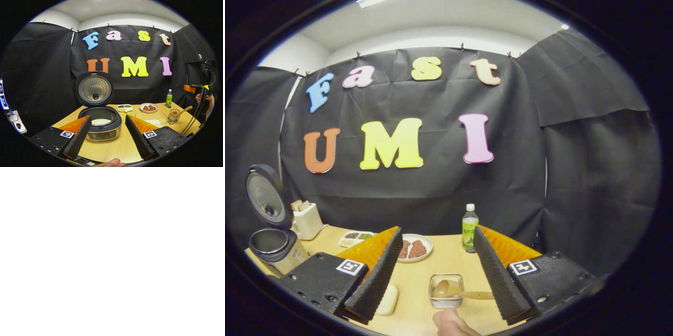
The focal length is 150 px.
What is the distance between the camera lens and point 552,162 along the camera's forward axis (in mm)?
734

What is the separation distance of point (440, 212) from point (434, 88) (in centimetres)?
83.8

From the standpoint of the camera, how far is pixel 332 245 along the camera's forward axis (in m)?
0.409

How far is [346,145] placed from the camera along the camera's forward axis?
705mm

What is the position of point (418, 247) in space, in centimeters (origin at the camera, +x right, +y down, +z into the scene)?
(-11.7, 36.0, 50.8)

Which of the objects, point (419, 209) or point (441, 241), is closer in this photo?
point (441, 241)

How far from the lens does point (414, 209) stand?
0.752 meters

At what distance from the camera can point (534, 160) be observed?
79.0 cm

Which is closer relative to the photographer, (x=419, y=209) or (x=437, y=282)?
(x=437, y=282)

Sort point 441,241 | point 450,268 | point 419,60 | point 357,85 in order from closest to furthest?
1. point 450,268
2. point 441,241
3. point 357,85
4. point 419,60

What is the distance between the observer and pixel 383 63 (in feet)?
2.436

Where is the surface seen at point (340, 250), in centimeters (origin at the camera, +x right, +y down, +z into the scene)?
(-44.6, 39.3, 39.6)

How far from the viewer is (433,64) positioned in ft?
2.653

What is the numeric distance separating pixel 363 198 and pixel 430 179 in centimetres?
40.6

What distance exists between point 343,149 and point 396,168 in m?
0.354

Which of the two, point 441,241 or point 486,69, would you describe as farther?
point 486,69

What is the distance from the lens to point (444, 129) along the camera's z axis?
0.789 metres

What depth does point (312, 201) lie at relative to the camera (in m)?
0.632

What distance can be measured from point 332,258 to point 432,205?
72.5 cm

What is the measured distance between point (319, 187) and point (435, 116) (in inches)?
34.30

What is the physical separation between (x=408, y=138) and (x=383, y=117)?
0.221 m

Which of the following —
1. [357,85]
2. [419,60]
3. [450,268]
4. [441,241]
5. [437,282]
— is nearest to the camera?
[437,282]

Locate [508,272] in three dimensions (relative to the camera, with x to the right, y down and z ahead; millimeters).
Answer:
(40, 73, 65)
